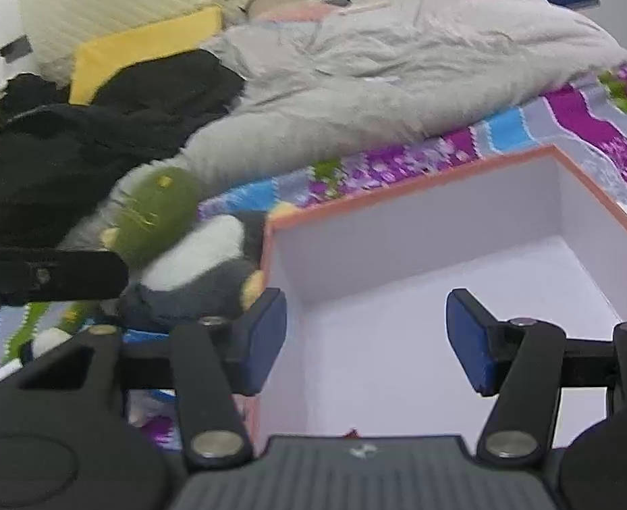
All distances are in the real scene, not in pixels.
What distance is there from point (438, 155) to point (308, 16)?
75.0 cm

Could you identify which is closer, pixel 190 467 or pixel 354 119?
pixel 190 467

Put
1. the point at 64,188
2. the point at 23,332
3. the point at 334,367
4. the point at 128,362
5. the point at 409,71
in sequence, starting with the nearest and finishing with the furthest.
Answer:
the point at 128,362 < the point at 334,367 < the point at 23,332 < the point at 64,188 < the point at 409,71

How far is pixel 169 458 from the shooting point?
0.194ft

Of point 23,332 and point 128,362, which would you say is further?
point 23,332

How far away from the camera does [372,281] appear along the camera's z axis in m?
0.550

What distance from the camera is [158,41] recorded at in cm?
169.8

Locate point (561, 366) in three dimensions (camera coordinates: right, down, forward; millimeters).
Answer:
(41, 20, 76)

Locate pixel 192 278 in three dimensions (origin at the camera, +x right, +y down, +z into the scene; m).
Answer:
(-0.124, 0.026, 0.505)

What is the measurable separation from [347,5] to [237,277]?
1078 millimetres

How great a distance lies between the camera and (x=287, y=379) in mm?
425

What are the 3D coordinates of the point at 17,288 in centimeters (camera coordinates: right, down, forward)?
(-9.5, 1.4, 14.0)

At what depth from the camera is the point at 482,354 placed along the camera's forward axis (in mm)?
96

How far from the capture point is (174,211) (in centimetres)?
53.8

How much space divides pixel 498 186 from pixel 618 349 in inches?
17.25

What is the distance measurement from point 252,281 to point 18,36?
2094 mm

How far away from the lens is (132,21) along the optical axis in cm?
177.3

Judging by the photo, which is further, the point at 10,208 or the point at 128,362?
the point at 10,208

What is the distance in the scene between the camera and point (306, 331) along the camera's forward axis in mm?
533

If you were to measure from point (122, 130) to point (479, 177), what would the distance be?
2.015 feet

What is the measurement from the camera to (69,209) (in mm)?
749

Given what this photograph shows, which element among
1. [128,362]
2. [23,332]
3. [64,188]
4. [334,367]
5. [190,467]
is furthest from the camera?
[64,188]

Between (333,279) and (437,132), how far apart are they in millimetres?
331
